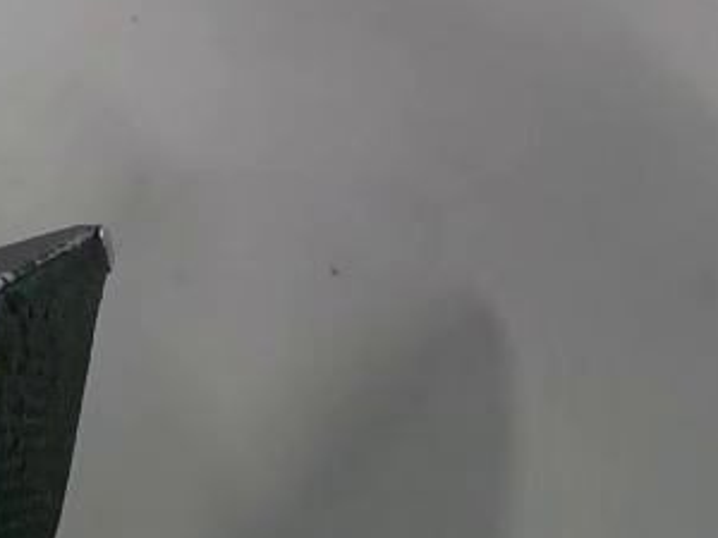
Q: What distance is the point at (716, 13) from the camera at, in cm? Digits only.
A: 16.0
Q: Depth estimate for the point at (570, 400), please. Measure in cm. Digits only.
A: 12.5
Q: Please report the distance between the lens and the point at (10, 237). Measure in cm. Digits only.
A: 11.6
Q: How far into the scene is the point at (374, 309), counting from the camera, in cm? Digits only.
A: 12.4
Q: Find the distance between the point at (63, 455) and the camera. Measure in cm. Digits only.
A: 8.7
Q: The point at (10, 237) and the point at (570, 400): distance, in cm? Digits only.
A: 7.4
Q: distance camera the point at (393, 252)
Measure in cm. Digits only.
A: 12.8
